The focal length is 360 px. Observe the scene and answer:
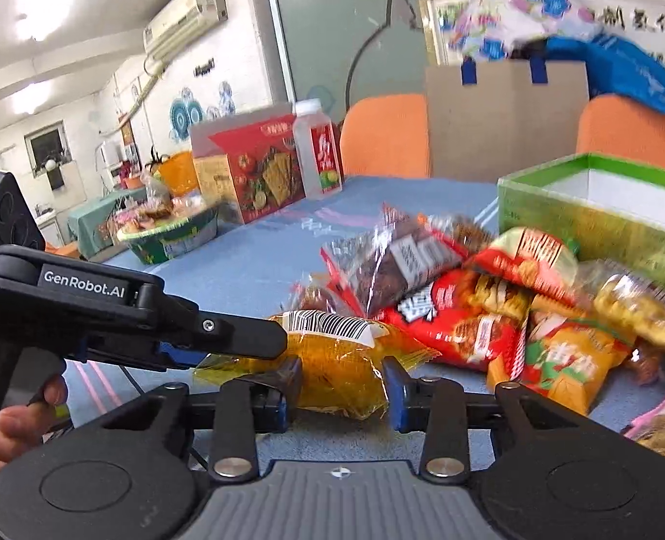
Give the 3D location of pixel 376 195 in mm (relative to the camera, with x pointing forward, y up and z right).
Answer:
(510, 107, 63)

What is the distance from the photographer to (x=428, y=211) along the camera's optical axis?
0.425m

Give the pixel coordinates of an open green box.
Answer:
(607, 210)

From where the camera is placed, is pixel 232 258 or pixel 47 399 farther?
pixel 232 258

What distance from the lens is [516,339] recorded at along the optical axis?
175mm

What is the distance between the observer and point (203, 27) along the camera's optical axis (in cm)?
141.7

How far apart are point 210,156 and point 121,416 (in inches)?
18.80

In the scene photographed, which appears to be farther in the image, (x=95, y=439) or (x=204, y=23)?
(x=204, y=23)

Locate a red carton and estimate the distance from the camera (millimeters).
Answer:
[251,172], 488 millimeters

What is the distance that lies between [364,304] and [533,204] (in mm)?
162

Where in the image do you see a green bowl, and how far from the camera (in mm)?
[169,240], 418 mm

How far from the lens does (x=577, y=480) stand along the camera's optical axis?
43mm

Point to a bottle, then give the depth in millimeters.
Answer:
[317,150], 516 millimeters

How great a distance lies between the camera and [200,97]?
1.790m

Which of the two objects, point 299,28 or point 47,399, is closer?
point 47,399

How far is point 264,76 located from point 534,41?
119.0 centimetres

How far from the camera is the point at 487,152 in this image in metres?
0.751

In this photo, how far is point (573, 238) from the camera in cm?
22.5

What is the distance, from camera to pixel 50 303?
0.093 meters

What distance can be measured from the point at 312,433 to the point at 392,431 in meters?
0.041

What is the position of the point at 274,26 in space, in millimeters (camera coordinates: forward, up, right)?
(1264, 1032, -255)
